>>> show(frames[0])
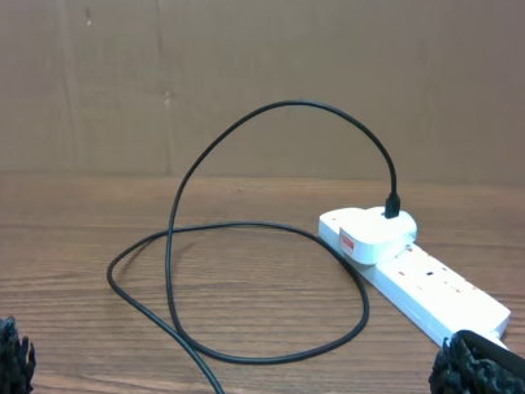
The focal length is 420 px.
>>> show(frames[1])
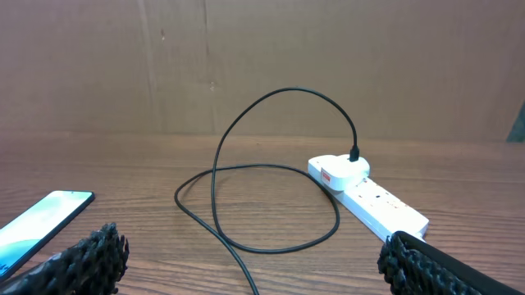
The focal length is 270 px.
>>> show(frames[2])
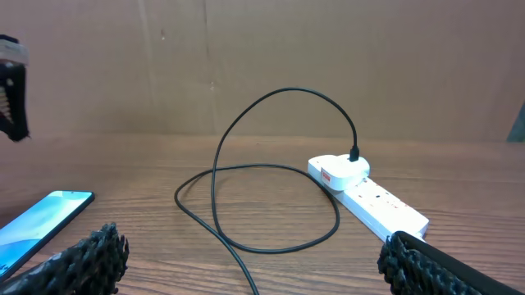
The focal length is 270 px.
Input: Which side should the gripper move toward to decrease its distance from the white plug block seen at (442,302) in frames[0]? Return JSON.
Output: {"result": "right"}
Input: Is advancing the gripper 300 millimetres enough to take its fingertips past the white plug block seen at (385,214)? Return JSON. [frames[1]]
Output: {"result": true}
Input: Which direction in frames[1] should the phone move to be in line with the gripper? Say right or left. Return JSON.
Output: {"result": "right"}
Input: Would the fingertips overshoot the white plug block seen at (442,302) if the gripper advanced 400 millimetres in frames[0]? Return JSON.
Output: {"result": true}
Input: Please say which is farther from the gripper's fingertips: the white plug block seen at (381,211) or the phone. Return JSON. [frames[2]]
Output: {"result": "phone"}
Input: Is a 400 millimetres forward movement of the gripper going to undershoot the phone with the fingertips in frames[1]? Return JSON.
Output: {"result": false}
